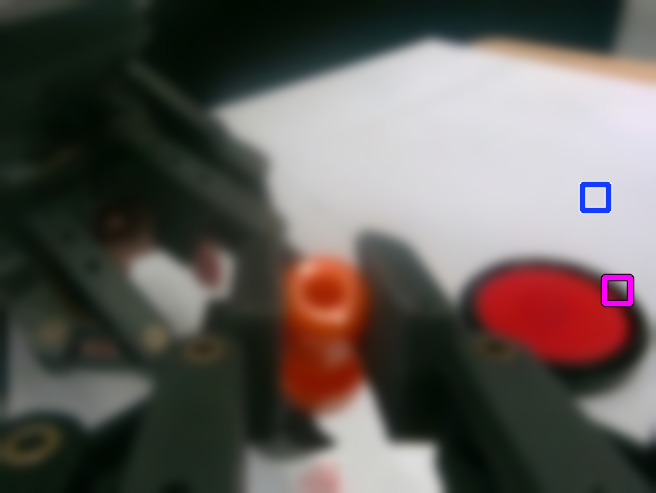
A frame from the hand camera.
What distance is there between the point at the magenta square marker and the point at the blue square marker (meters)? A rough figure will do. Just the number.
0.10

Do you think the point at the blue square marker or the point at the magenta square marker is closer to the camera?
point at the magenta square marker

